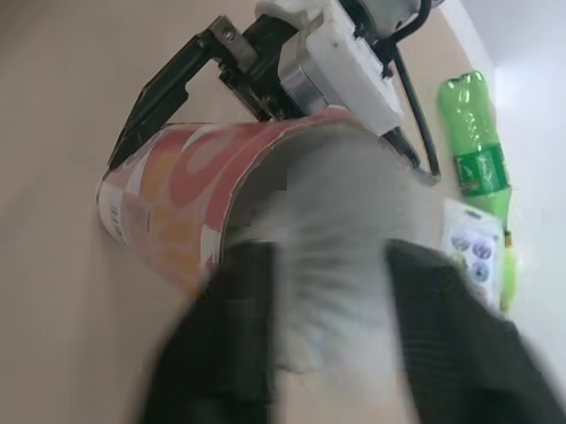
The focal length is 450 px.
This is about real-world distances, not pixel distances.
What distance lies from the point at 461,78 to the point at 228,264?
0.574 m

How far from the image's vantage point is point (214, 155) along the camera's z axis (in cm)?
12.8

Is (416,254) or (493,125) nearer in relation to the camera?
(416,254)

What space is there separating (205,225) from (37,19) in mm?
171

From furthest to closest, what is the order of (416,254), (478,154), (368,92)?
(478,154) > (368,92) > (416,254)

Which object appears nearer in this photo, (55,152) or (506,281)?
(55,152)

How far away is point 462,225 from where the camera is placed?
54.9 cm

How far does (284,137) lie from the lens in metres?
0.108

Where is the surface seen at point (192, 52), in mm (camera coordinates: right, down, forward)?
(-41, -72, 200)

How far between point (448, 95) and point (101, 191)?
1.617 feet

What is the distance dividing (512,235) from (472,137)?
0.597 feet

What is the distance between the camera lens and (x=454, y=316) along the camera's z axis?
70 millimetres

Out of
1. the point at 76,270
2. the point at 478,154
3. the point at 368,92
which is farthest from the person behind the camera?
the point at 478,154

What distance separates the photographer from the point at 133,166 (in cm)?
18.6

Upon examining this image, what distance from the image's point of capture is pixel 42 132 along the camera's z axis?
206mm

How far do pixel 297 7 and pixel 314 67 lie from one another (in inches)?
1.94

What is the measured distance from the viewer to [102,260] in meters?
0.217

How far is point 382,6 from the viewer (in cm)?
20.9

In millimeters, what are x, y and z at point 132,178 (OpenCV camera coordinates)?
(-61, -13, 179)

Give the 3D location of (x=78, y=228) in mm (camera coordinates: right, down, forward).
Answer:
(-97, 8, 211)

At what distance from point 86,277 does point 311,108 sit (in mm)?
132

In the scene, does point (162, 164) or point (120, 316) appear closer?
point (162, 164)

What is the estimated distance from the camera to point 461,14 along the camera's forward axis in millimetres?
739
